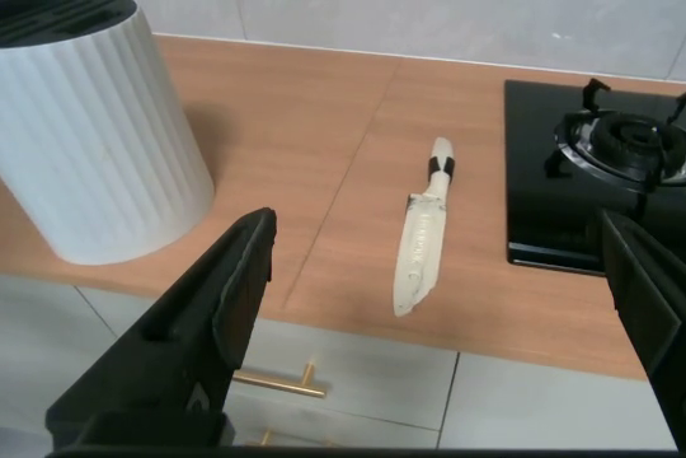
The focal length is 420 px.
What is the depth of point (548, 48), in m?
0.718
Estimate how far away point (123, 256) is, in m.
0.369
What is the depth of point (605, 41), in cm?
69.8
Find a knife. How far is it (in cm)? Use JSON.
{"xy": [422, 234], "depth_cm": 40.4}
